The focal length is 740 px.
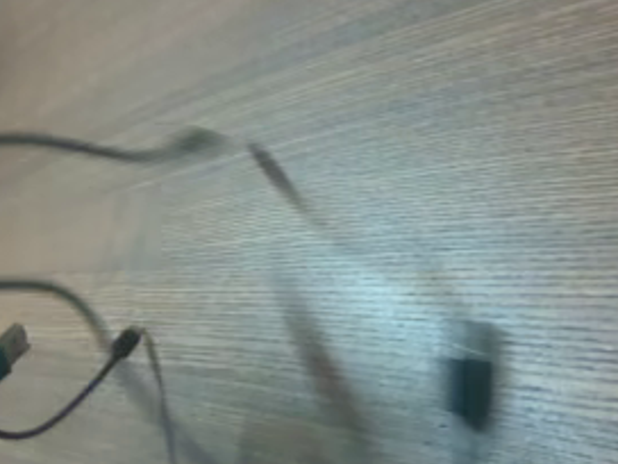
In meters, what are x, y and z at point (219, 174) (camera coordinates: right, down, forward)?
(-0.047, -0.030, 0.388)

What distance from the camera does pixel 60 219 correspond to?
0.52 m

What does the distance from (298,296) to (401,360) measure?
65 millimetres

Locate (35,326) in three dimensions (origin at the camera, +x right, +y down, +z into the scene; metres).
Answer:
(-0.186, 0.064, 0.496)

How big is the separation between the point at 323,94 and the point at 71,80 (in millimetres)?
311

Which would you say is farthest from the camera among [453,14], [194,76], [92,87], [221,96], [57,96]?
[57,96]

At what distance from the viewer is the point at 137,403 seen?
14.92 inches

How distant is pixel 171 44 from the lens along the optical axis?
1.552ft

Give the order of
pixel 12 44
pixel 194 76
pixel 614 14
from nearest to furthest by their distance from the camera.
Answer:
pixel 614 14
pixel 194 76
pixel 12 44

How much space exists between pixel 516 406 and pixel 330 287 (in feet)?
0.32

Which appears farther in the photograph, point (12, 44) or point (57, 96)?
point (12, 44)

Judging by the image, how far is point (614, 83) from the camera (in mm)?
238

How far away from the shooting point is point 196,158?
1.346 ft

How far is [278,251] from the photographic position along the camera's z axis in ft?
1.10

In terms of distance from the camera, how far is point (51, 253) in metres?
0.51

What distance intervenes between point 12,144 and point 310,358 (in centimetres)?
44.6

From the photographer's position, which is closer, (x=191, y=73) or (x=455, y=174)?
(x=455, y=174)

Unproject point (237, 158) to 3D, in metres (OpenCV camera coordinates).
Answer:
(-0.037, -0.038, 0.380)

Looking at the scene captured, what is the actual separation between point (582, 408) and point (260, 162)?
20.1cm

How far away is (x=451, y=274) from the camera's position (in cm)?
26.2

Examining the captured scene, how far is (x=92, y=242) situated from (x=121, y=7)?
0.19 metres

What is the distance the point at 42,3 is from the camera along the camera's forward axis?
2.293 feet
